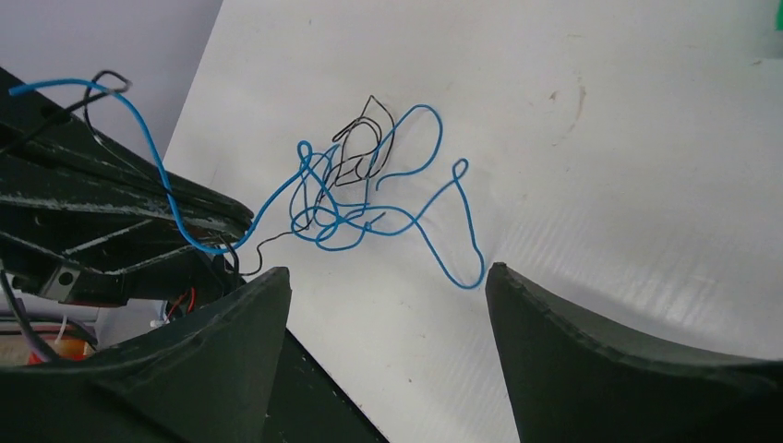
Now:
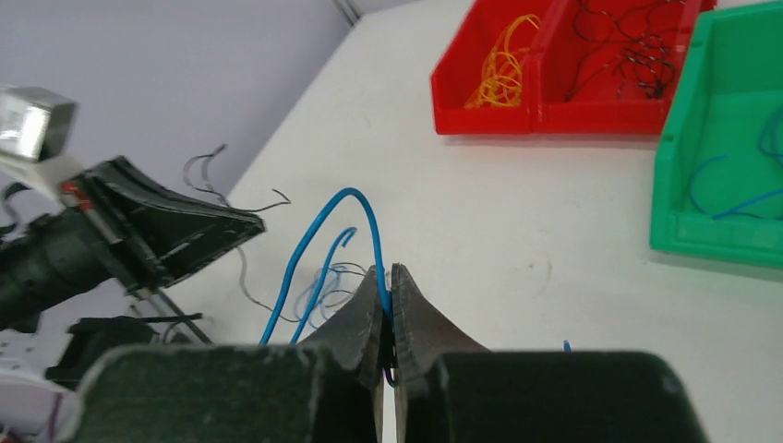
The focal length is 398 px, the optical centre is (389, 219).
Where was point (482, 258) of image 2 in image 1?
[482, 95]
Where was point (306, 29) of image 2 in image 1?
out of view
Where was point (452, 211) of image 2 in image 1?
[443, 31]
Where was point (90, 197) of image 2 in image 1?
moved
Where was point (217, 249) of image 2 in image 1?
moved
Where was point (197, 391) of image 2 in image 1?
on the gripper
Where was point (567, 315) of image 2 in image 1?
[604, 167]
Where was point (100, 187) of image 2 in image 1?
moved
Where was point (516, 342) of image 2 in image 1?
[526, 213]
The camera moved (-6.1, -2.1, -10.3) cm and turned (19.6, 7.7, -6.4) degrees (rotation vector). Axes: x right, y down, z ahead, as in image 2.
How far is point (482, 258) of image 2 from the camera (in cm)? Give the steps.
In image 1: (482, 95)
Lens distortion: small
With the camera's turn undone = (482, 95) rotated by (-19.6, -7.7, 6.4) degrees = (429, 243)
Parallax in x = 429 - 482 = -53 px
Pixels from centre = 429 - 389 = 40 px
Depth = (focal length * move right - pixels from centre * move ahead) / parallax = (398 * (-6.1) - 40 * (-10.3)) / (-53) = (-2427.8 - (-412)) / (-53) = -2015.8 / (-53) = 38.0 cm
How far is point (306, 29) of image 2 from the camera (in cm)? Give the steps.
In image 1: out of view, so can't triangulate
Estimated depth ≈ 86.2 cm
